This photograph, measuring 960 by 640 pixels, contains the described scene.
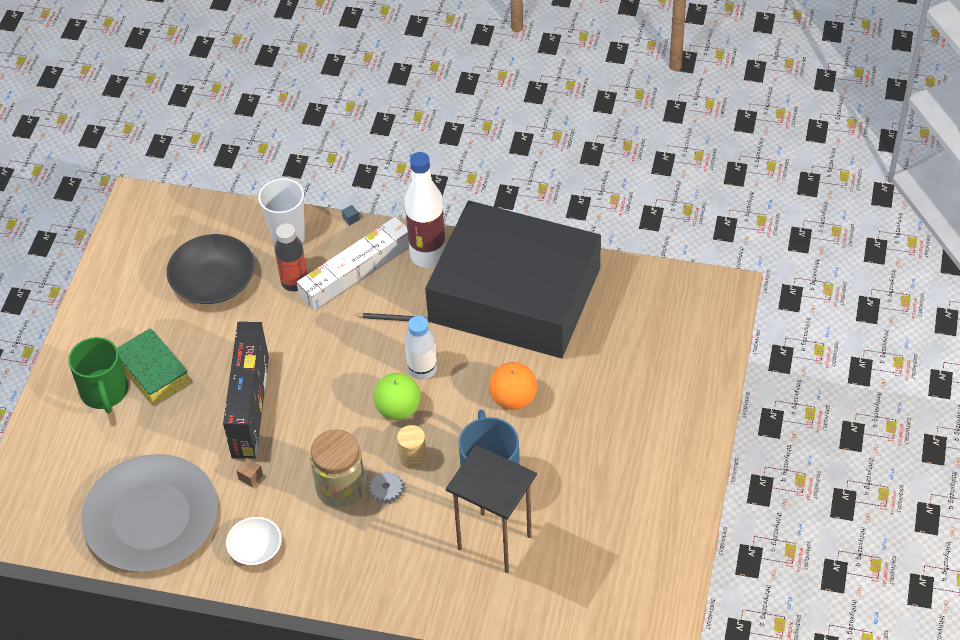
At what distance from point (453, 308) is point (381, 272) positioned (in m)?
0.178

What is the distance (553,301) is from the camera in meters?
2.952

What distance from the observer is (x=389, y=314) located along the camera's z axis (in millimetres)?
3049

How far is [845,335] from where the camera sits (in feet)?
12.573

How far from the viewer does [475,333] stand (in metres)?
3.025

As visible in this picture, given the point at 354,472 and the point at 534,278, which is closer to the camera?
the point at 354,472

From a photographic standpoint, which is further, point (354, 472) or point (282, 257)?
point (282, 257)

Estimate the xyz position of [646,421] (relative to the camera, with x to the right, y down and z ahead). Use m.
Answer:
(0.254, 0.155, 2.918)

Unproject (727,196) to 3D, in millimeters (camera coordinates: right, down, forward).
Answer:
(527, -263, 4064)

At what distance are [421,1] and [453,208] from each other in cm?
64.2

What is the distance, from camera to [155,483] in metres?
2.876

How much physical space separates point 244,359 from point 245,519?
24.8 cm

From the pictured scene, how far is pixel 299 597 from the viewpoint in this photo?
9.036ft

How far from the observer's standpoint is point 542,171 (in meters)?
4.125

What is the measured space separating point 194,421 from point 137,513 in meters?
0.180

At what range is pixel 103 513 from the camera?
284.1 cm

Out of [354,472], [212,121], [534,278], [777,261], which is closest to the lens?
[354,472]
